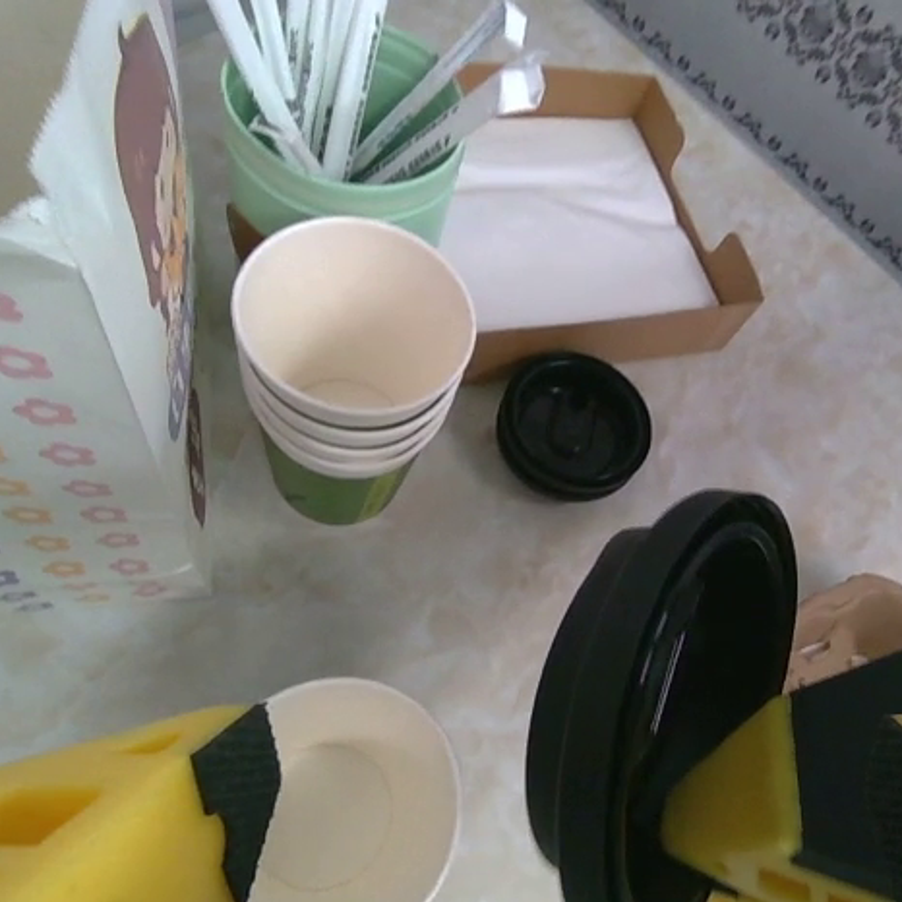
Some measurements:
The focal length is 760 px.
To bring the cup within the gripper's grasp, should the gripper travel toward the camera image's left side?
Yes
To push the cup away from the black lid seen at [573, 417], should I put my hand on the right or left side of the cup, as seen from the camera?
Right
